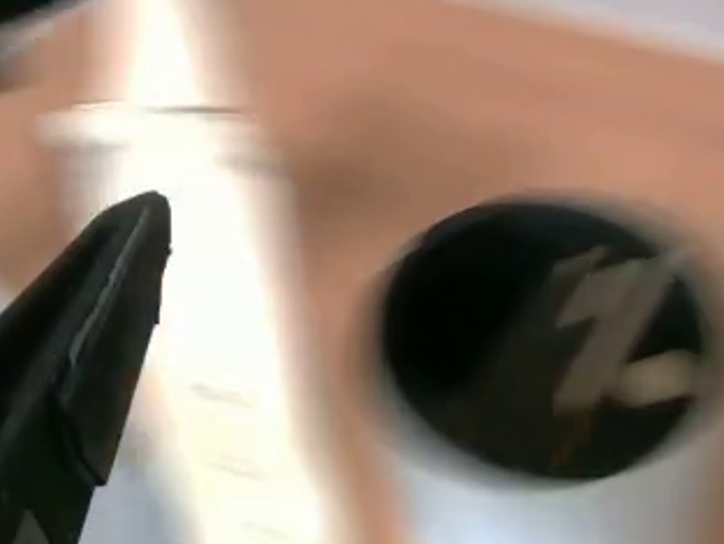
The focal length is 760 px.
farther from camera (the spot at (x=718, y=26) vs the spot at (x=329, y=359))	The spot at (x=718, y=26)
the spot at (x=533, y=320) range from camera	333 millimeters
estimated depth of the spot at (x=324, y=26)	972 millimeters
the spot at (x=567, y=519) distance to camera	284 millimeters
